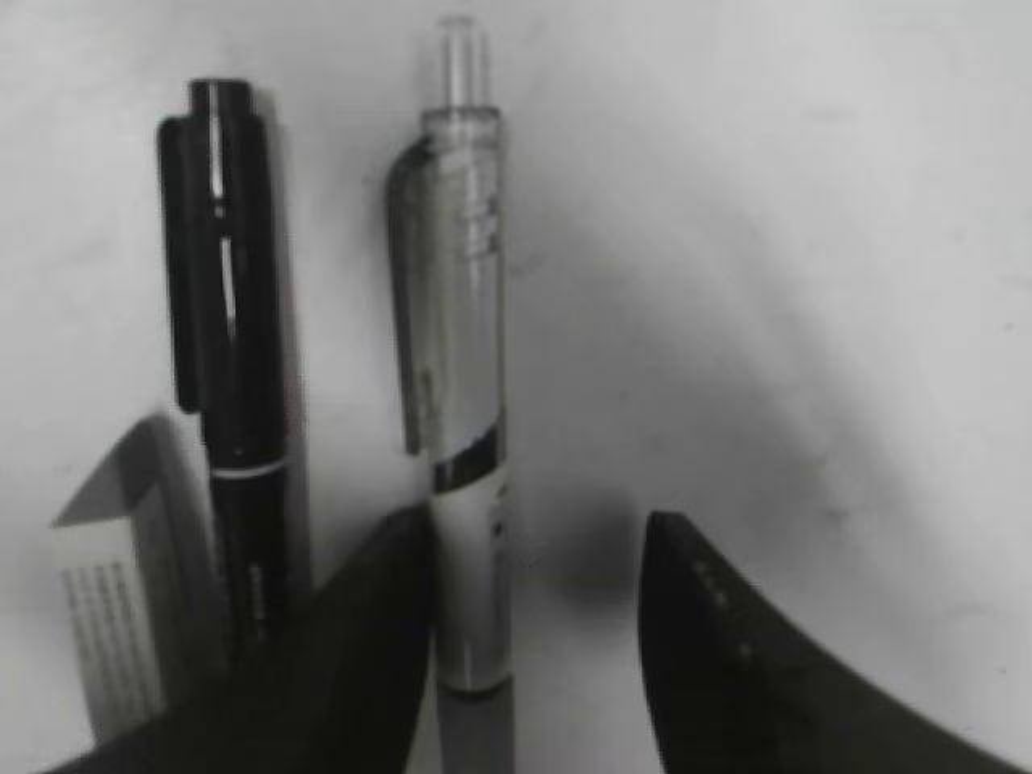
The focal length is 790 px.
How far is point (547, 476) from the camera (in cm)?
12.6
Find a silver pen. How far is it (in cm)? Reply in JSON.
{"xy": [460, 402], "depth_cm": 11.2}
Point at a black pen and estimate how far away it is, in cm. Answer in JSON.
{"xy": [233, 371], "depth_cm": 10.3}
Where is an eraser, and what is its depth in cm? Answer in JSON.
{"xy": [112, 613], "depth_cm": 10.5}
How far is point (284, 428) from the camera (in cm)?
10.8
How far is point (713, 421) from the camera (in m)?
0.13
